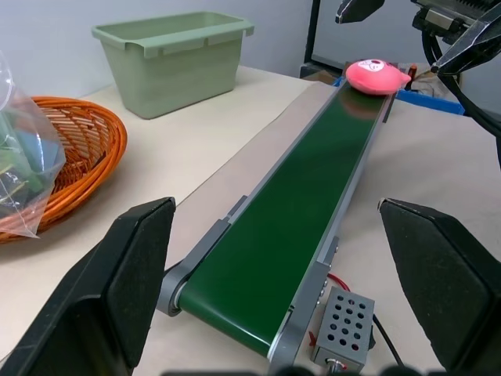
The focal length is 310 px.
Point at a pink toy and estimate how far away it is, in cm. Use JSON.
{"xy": [375, 75], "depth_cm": 51.4}
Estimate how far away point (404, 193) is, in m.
0.421
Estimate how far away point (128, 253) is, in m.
0.066
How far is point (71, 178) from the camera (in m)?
0.389
